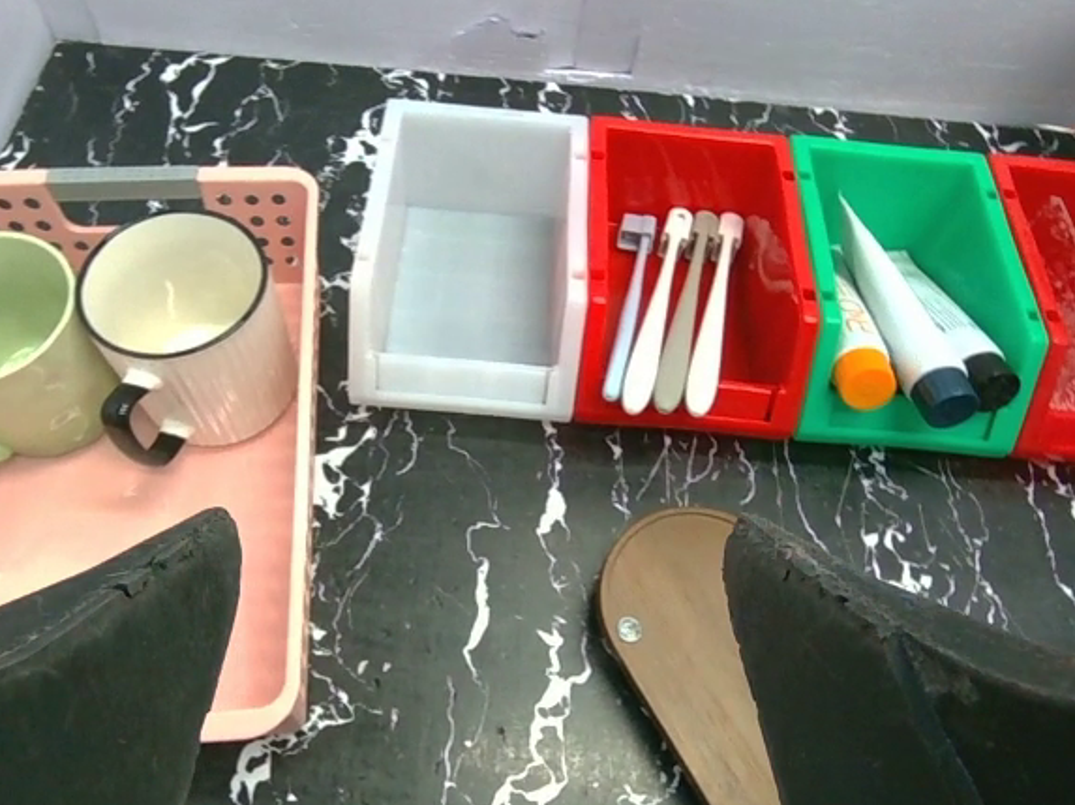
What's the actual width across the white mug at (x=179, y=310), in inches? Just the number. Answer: 3.1
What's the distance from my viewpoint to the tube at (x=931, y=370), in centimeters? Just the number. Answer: 40.8
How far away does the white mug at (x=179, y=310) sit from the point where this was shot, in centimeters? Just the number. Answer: 41.2
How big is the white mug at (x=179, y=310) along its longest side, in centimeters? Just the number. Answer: 11.7
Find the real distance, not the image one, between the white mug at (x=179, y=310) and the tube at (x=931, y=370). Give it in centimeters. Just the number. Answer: 38.3
